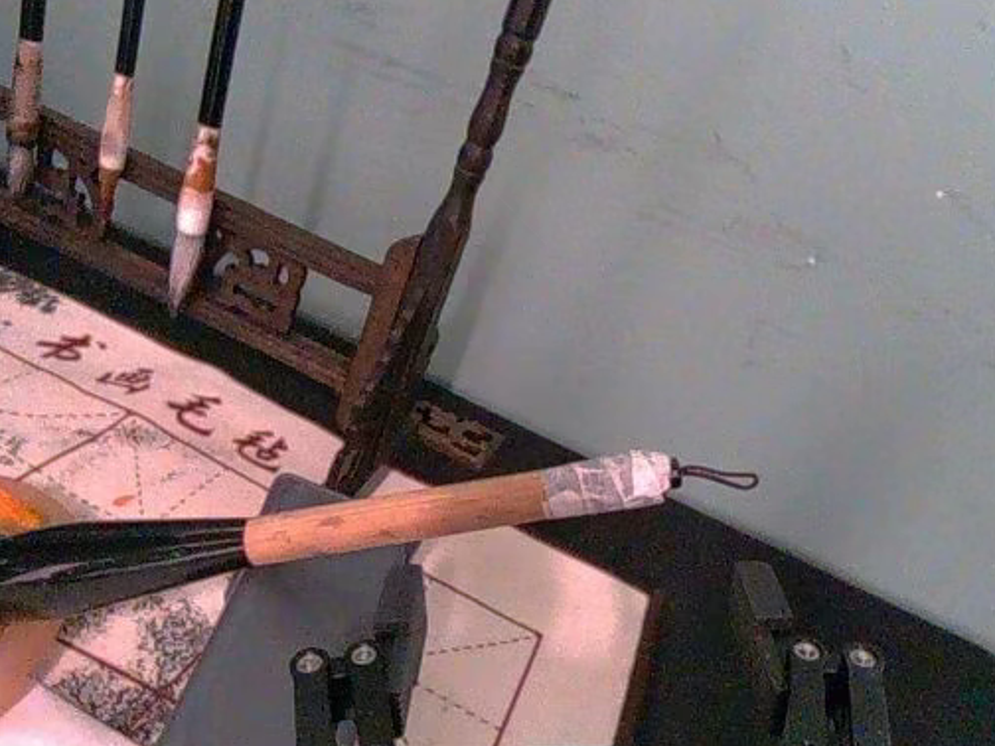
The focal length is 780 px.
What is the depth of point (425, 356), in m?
0.341
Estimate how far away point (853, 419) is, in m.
0.407
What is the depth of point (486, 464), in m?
0.410
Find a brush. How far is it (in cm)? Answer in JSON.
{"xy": [196, 202], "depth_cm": 30.3}
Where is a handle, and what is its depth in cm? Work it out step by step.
Position in the image: (630, 480)
Edge pixels: (246, 546), (670, 473)
Size in the image = sqrt((670 - 246)^2 + (546 - 473)^2) = 430 px
Actual size: about 11.3 cm
Distance from the camera = focal length * actual size / size in the image = 780 * 11.3 / 430 = 20.5 cm
